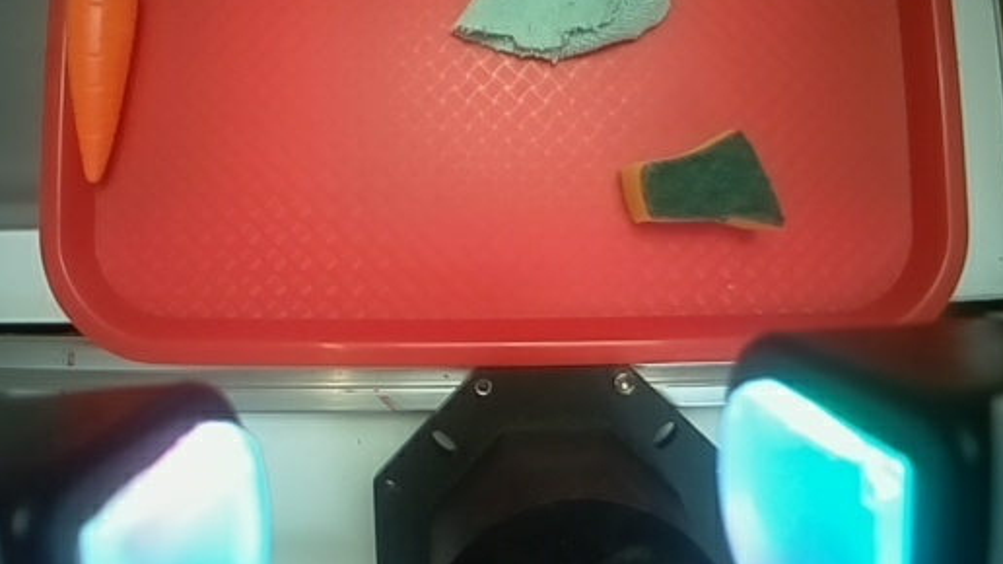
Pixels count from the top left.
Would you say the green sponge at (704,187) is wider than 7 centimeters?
Nope.
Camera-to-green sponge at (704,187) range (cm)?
About 25.9 centimeters.
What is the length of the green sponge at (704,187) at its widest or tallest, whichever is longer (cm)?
About 6.0 centimeters.
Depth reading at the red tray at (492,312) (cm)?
About 28.4 centimeters.
